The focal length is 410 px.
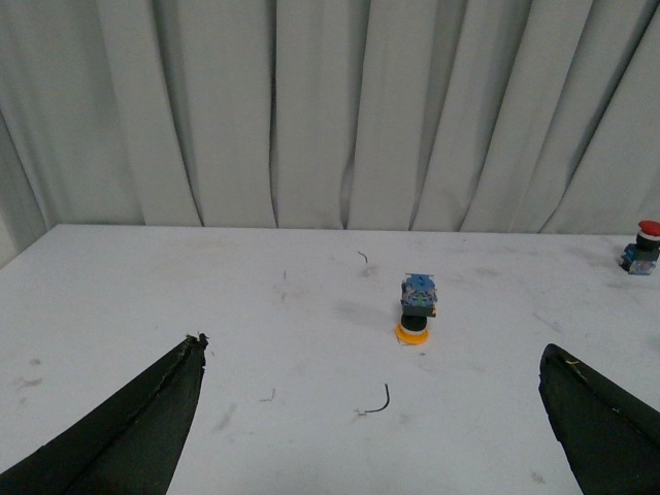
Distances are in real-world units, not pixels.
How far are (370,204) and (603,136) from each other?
352mm

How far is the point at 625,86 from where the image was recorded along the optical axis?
551mm

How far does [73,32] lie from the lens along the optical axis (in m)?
0.509

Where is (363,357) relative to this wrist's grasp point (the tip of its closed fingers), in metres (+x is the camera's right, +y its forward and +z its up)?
(0.027, 0.349, -0.093)

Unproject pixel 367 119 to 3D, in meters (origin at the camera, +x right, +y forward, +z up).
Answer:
(0.051, 0.567, 0.185)

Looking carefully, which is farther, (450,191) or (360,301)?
(450,191)

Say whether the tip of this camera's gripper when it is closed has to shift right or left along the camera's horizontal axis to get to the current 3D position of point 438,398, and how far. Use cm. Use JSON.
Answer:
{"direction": "right", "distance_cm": 9.8}

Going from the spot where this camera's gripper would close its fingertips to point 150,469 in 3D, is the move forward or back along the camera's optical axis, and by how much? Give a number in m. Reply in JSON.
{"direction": "back", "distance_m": 0.025}

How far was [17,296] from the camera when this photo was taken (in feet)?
1.715

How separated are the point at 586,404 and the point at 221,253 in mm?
584

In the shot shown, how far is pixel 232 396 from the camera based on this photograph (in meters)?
0.399

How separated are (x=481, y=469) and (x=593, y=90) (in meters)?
0.511

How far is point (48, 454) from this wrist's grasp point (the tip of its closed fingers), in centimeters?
6.6

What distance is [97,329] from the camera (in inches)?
18.68

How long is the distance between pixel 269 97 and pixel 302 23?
0.336ft

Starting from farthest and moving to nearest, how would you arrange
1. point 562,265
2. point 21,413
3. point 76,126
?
1. point 562,265
2. point 76,126
3. point 21,413

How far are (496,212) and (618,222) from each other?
8.65 inches

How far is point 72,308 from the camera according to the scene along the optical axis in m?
0.504

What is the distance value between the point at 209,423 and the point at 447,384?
236 mm

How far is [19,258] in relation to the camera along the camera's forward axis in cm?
59.6

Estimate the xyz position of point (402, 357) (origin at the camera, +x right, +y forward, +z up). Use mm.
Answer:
(79, 453, -115)

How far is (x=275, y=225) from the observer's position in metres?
0.688

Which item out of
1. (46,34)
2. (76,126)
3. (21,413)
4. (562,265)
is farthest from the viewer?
(562,265)

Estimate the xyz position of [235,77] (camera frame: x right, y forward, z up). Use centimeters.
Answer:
(-12.5, 53.7, 23.0)

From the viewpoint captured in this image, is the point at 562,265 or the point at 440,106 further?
the point at 562,265

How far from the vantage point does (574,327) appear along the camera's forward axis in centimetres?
50.8
